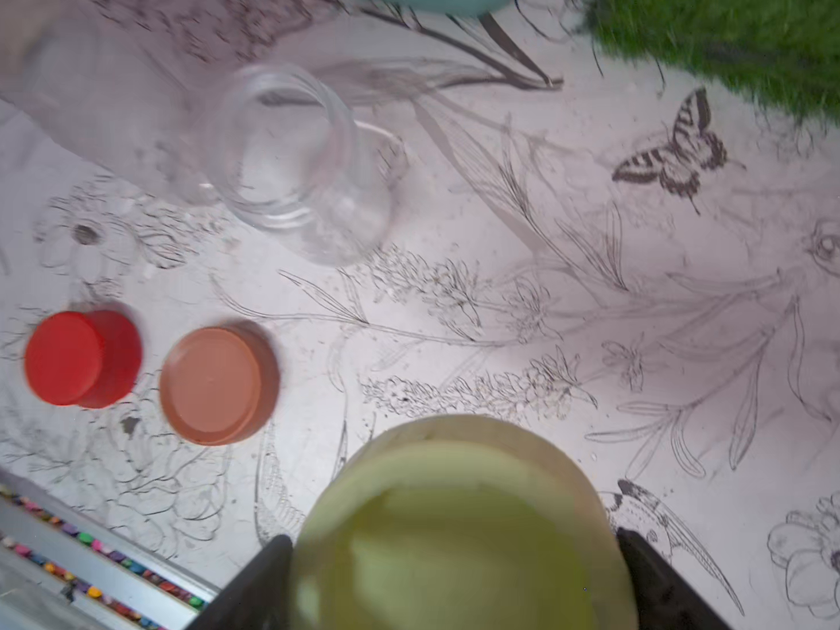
[request] Would you mind estimating how wide the lid at (63, 354) is? [meters]
[reply] 0.063 m
